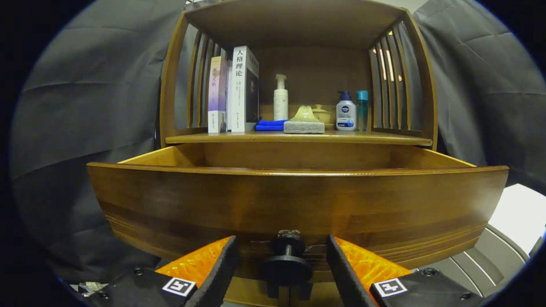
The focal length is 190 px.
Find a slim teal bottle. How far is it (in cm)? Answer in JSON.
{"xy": [361, 92], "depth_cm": 49.2}
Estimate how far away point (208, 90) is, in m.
0.455
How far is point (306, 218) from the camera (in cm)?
14.4
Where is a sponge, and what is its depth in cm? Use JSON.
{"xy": [294, 127], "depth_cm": 31.4}
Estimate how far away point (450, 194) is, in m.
0.135
